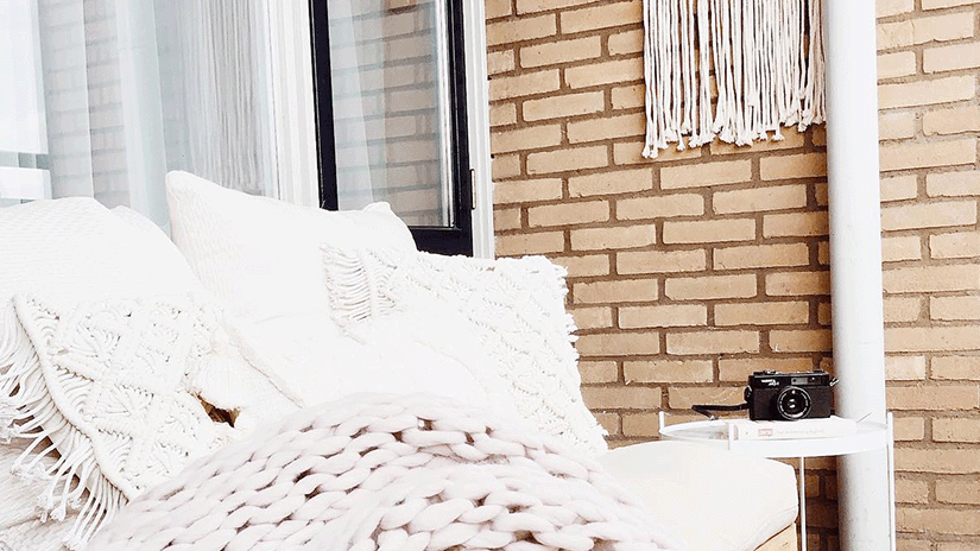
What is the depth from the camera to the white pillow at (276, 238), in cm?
198.5
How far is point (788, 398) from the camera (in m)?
2.359
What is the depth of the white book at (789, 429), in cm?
231.4
